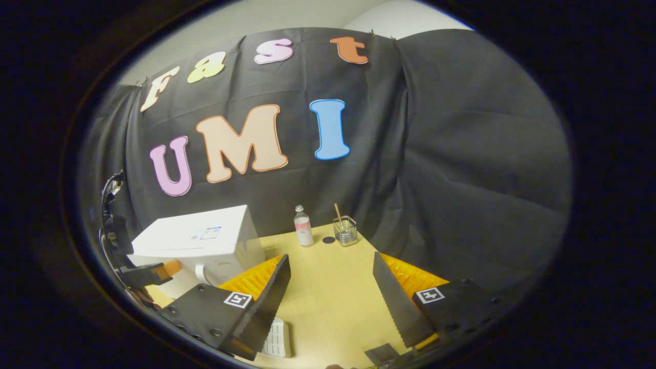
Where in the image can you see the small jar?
(346,232)

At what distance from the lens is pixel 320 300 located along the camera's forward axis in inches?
14.40

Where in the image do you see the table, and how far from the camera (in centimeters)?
(332, 297), 37.2 centimeters

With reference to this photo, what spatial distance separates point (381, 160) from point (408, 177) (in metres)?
0.182

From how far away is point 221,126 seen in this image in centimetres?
53.3

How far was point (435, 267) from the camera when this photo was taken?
68.9cm

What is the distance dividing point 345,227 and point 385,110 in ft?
2.133

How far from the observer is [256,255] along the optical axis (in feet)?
1.417

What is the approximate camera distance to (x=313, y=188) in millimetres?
744

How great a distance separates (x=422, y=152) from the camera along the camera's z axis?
2.254ft

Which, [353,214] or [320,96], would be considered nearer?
[320,96]

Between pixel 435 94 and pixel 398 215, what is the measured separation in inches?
30.59

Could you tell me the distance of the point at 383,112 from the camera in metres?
0.688

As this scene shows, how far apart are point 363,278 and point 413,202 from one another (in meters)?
0.558

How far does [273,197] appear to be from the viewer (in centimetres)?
70.1

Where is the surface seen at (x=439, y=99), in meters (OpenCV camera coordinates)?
(0.522, -0.474, 0.518)

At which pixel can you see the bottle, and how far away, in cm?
(303,226), 62.7 cm

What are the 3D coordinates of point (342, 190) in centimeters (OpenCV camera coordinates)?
(6.5, 0.7, 77.4)

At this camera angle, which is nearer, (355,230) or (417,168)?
(355,230)

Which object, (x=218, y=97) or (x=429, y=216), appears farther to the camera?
(x=429, y=216)
